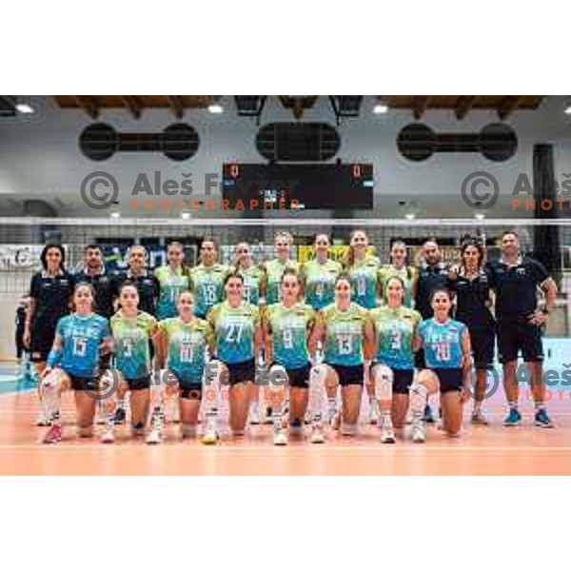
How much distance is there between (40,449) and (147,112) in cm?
1184

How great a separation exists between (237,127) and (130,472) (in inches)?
492

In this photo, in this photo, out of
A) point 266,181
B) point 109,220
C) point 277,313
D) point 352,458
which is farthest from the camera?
point 266,181

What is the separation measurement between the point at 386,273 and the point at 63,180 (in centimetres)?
1155

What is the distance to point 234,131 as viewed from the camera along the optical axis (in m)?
16.3

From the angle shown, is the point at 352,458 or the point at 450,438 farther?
the point at 450,438

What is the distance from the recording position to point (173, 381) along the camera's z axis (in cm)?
622

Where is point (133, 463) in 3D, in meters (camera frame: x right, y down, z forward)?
(-1.00, 1.18, 4.98)

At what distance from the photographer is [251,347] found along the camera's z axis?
626 cm

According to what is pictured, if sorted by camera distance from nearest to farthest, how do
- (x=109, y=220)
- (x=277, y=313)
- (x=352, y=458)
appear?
(x=352, y=458) < (x=277, y=313) < (x=109, y=220)

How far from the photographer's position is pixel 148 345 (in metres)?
6.38

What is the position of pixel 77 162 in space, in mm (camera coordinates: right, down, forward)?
(-4596, -2724, 16625)

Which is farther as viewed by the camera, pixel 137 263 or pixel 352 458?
pixel 137 263

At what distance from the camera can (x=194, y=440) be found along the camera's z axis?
6.09 meters

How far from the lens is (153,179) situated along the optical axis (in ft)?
53.3

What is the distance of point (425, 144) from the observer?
16578mm

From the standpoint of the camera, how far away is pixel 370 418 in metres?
7.34

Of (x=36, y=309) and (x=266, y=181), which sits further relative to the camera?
(x=266, y=181)

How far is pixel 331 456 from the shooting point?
532cm

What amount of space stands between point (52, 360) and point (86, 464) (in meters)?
1.55

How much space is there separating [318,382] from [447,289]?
63.0 inches

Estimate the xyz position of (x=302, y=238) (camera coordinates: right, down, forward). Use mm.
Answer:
(310, -876, 13992)

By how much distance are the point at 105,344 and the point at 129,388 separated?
431 mm
